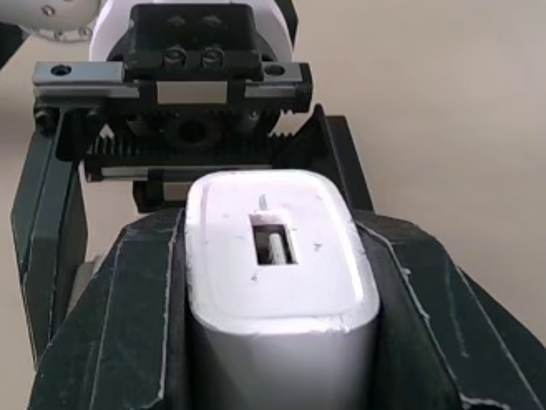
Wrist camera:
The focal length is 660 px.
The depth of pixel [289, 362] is 7.1 cm.
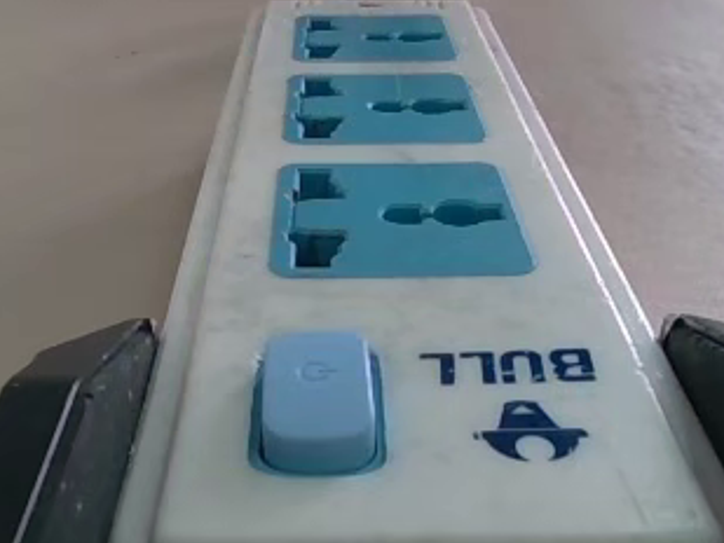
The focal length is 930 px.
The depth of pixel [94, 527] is 7.5 cm.
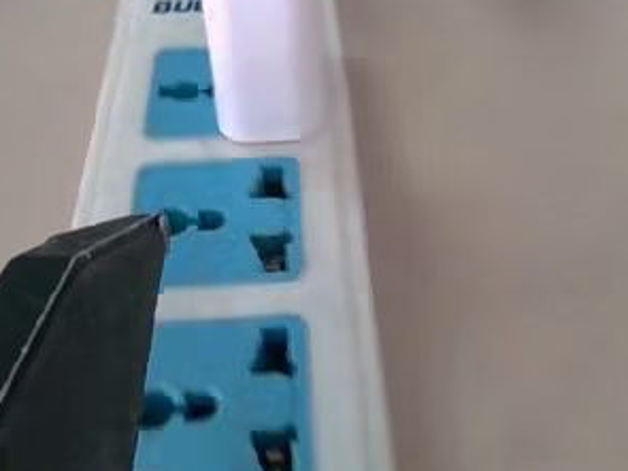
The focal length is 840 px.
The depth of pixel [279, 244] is 17.3 cm.
